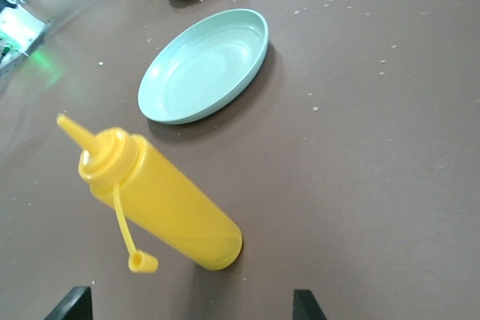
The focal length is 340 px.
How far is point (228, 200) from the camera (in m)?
0.335
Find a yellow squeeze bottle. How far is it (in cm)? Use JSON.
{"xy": [128, 175], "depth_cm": 20.3}
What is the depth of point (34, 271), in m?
0.433
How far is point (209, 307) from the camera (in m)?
0.285
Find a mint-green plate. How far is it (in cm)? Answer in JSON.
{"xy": [212, 59], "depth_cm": 47.8}
